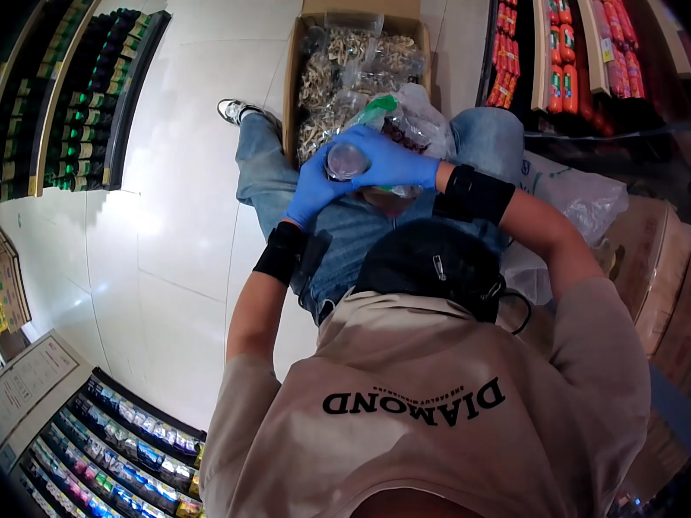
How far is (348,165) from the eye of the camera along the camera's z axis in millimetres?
488

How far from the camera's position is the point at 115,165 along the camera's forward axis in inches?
36.80

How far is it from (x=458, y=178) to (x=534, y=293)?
1.148ft

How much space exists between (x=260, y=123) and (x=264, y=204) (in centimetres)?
38.7

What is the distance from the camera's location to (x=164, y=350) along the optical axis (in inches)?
49.11

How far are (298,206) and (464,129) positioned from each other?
0.400 meters

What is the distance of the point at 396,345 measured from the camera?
337mm

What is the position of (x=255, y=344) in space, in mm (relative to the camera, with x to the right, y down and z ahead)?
(-137, 130, 374)

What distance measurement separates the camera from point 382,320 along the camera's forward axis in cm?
36.6

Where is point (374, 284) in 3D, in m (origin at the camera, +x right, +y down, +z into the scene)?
(0.043, 0.038, 0.395)

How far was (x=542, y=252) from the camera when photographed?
1.044ft

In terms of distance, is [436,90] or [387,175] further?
[436,90]

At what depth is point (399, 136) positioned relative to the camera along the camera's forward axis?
558 mm

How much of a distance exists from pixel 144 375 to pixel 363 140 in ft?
6.661

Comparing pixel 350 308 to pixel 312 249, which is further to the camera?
pixel 312 249

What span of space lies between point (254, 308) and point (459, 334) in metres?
0.302

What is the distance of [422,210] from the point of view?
480 mm

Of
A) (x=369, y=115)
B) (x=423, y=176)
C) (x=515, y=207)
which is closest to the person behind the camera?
(x=515, y=207)

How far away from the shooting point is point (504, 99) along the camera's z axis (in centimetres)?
72.0

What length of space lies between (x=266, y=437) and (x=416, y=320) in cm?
23.6

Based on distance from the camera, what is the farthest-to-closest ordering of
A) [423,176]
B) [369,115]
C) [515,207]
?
[369,115] > [423,176] > [515,207]

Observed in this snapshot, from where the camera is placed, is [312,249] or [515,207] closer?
[515,207]

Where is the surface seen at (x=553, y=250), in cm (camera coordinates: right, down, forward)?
(28.4, -1.2, 28.2)
